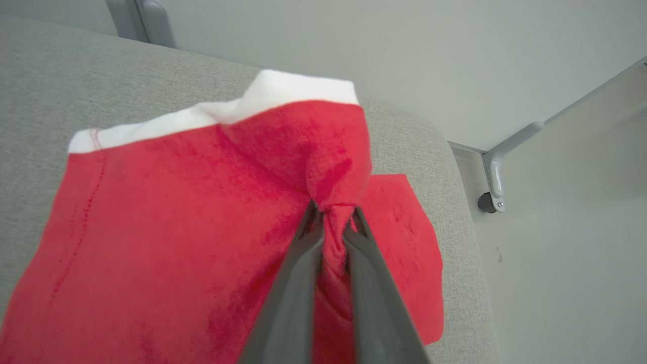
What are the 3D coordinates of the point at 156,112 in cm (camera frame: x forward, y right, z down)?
(20.9, -14.2, -5.8)

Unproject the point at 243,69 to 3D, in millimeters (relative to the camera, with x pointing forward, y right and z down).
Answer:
(269, -87, -121)

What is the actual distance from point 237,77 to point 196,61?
0.142 ft

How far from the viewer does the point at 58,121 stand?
17.9cm

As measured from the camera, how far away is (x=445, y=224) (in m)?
0.241

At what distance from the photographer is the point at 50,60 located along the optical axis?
200mm

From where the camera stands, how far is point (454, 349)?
0.688 ft

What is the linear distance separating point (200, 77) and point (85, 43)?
0.353 ft

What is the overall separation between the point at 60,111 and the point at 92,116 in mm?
23

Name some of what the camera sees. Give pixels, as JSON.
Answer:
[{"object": "caster", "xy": [486, 203]}, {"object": "garment", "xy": [177, 228]}]

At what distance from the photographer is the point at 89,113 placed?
190 millimetres

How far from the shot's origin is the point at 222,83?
24.9 cm

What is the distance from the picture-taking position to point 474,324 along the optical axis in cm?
22.4

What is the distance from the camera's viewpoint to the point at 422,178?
276 millimetres

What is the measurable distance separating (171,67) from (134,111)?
64 mm
